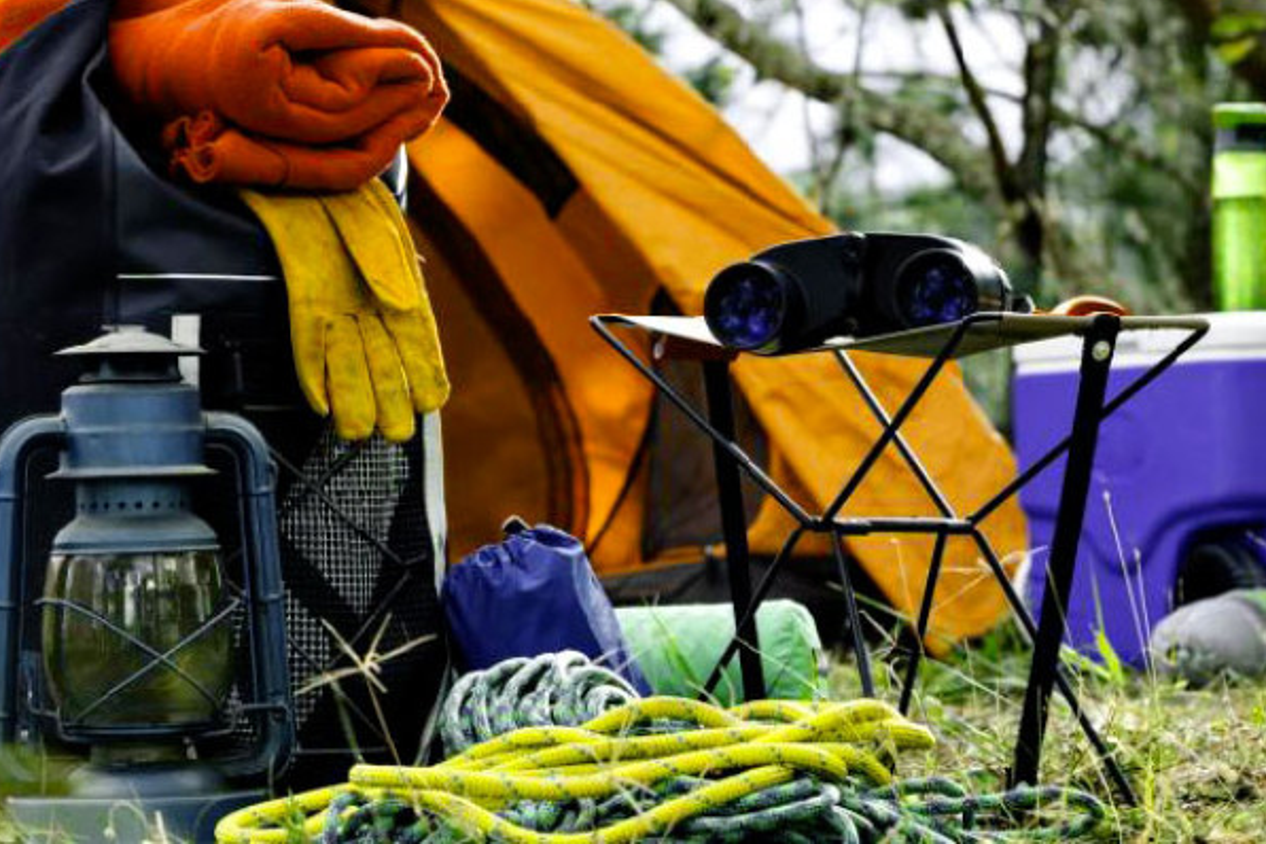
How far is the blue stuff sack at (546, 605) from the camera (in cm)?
478.1
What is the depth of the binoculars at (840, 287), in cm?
391.4
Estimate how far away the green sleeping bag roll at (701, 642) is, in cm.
530.1
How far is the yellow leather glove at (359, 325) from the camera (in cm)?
433.6
